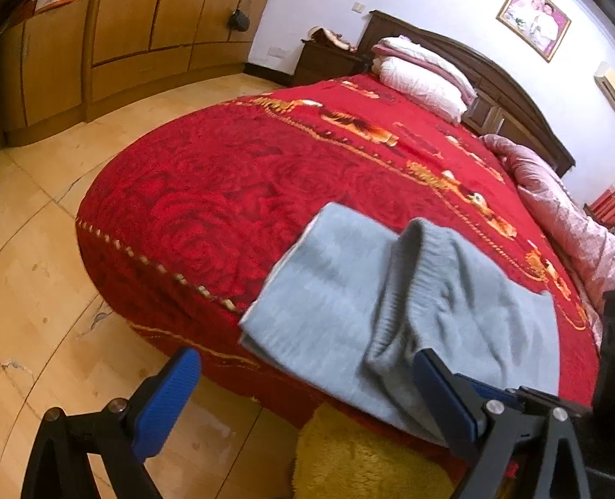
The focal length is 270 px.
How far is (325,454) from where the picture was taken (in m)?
0.160

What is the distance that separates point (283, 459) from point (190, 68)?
2.209 meters

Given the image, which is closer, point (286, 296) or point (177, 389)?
point (177, 389)

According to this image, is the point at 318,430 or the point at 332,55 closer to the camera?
the point at 318,430

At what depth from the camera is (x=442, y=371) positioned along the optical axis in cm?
8.5

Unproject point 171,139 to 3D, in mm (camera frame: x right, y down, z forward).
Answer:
(-149, -125, 248)

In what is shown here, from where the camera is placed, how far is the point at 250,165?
0.246 m

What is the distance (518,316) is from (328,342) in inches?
7.15

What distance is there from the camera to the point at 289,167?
261 millimetres

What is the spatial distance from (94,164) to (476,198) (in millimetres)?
1283

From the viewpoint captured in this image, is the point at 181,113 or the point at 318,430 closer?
the point at 318,430

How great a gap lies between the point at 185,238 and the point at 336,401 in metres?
0.147

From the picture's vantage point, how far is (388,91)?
3.815 feet

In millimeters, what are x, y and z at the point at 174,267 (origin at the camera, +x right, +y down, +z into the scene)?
(-88, 11, 160)

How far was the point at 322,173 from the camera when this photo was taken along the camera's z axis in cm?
27.1

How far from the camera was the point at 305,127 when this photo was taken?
357 millimetres

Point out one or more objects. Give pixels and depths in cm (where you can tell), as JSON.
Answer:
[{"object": "bed", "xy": [212, 186], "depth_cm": 20.9}, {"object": "pink quilt", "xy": [585, 238]}, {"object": "fuzzy yellow garment", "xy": [373, 477], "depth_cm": 12.9}, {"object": "pants", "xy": [386, 308], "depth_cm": 17.5}]

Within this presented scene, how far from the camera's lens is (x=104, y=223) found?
0.176 metres
